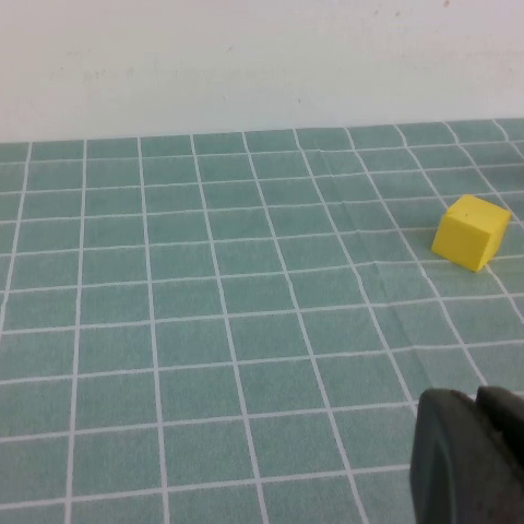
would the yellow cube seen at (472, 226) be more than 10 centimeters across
Nope.
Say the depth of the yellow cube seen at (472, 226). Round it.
Approximately 46 centimeters.
